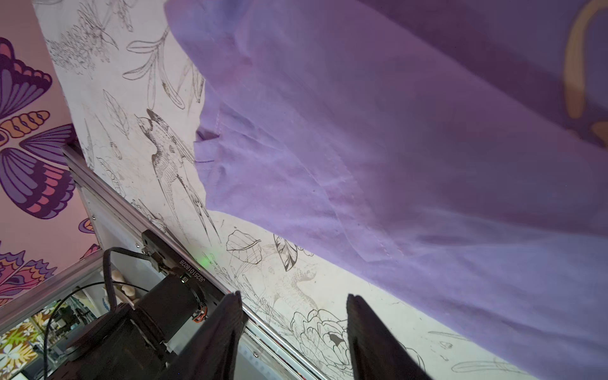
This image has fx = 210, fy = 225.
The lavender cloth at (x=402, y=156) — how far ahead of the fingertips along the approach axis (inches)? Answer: 1.6 in
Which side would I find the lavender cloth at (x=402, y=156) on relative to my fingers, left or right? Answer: right
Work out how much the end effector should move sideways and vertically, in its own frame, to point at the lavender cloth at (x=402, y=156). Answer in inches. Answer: right 2.2 in and up 2.0 in
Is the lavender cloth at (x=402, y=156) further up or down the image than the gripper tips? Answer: up
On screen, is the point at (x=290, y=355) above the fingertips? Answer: no
